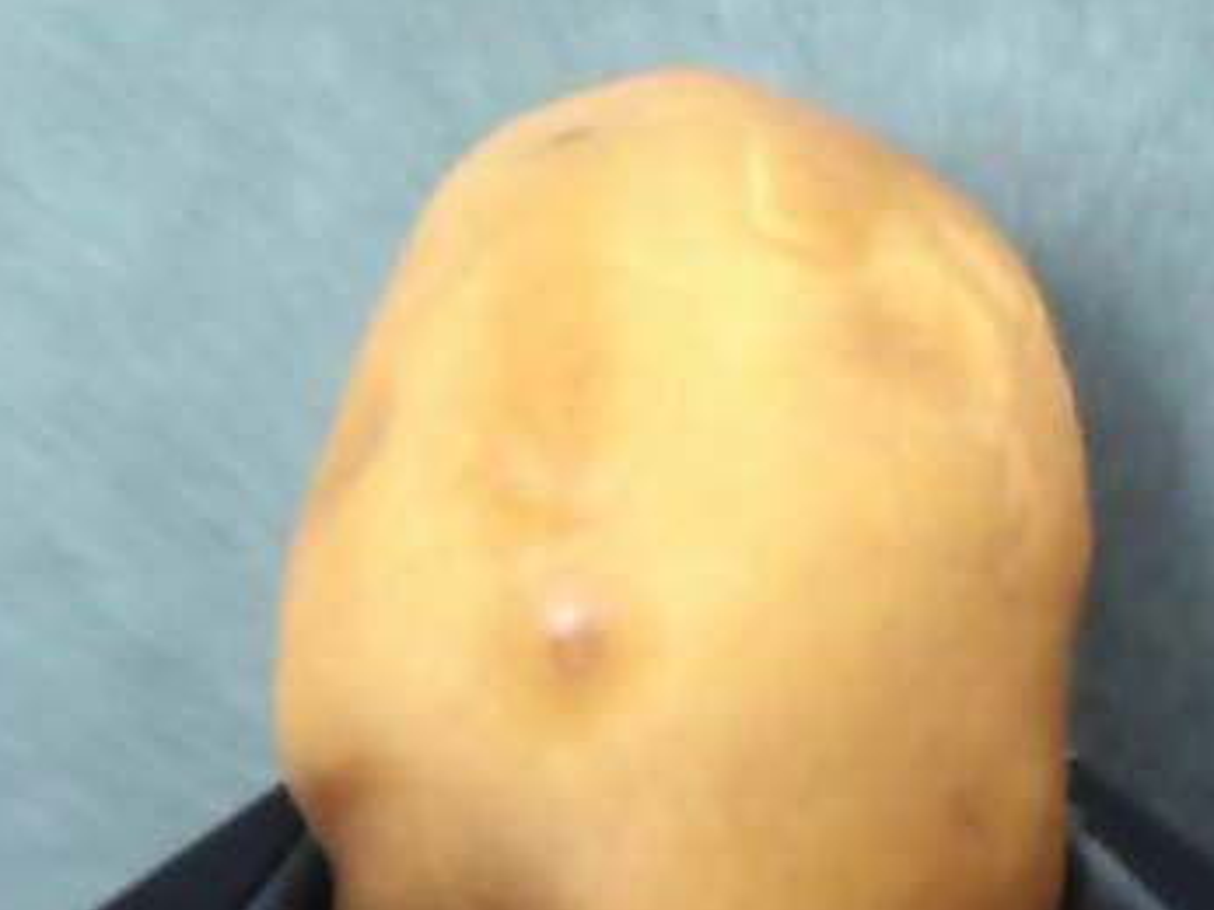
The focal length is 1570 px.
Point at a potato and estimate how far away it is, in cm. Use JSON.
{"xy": [680, 596], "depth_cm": 9.1}
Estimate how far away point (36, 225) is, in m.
0.193
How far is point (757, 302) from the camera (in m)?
0.099
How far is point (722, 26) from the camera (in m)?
0.190
